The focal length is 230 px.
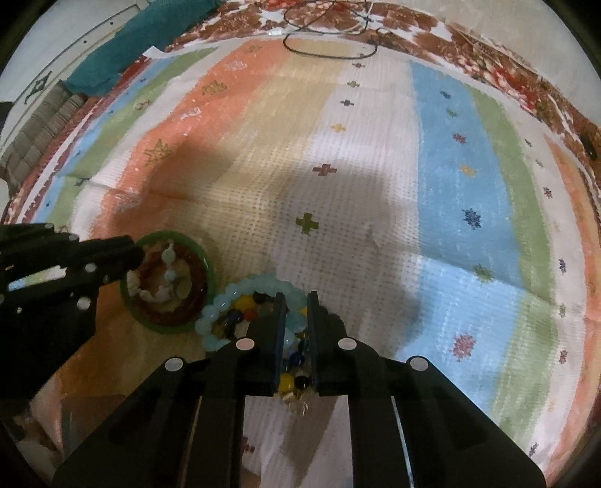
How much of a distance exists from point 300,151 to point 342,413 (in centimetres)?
21.5

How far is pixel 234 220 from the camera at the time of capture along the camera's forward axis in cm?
17.8

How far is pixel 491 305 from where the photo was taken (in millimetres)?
136

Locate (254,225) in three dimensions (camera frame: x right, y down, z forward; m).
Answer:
(-0.035, -0.015, 0.175)

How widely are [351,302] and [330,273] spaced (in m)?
0.02

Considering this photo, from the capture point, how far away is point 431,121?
220mm

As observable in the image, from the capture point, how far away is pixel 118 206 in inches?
7.53

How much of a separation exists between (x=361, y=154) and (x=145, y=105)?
0.36 metres

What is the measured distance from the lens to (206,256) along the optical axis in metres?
0.17

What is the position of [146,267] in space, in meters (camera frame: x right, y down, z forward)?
(-0.131, 0.019, 0.166)

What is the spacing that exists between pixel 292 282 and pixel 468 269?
0.454 ft

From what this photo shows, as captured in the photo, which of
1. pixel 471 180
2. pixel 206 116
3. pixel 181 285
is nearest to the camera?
pixel 181 285

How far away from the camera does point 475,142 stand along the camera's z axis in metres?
0.21

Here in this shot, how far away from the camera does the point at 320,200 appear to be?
0.18m

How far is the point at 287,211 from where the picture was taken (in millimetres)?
175

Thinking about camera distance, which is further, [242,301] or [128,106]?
[128,106]

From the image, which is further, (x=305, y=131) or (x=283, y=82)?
(x=283, y=82)

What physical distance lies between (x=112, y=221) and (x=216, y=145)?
141 mm

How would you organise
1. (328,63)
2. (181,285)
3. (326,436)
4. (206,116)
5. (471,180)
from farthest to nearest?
(328,63)
(206,116)
(471,180)
(181,285)
(326,436)

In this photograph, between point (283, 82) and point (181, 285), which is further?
point (283, 82)

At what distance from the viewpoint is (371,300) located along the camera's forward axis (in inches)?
5.74

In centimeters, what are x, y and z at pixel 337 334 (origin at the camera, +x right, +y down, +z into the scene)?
(1.5, 3.5, 8.6)

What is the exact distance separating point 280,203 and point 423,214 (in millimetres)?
119
